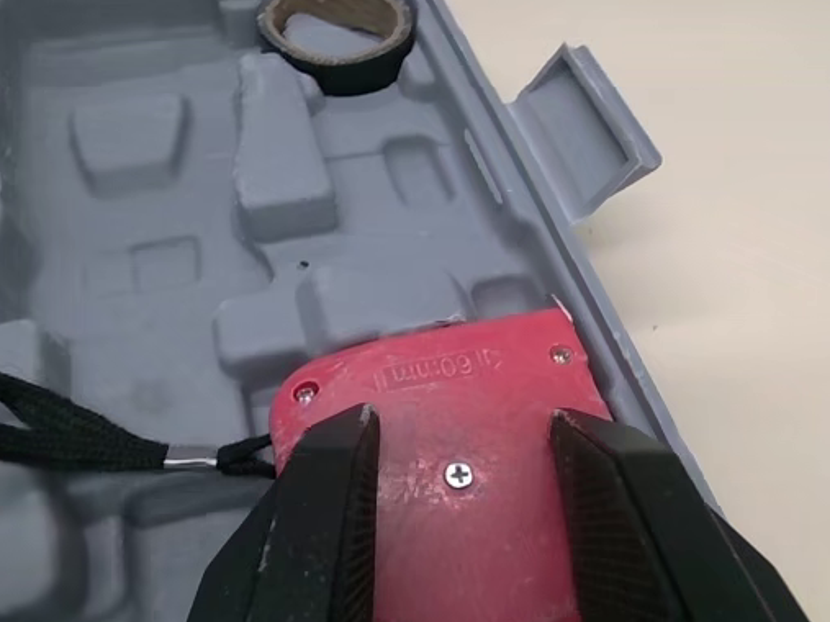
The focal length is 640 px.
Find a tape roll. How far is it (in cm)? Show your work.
Pixel: (370, 7)
Edge pixels: (264, 39), (413, 39)
Apparent size = 413 − 264 = 149 px
Actual size ≈ 3.9 cm
Distance from the camera = focal length × actual size / apparent size = 640 × 3.9 / 149 = 16.8 cm
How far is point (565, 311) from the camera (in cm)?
12.2
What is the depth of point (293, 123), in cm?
14.9
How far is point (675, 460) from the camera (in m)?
0.075
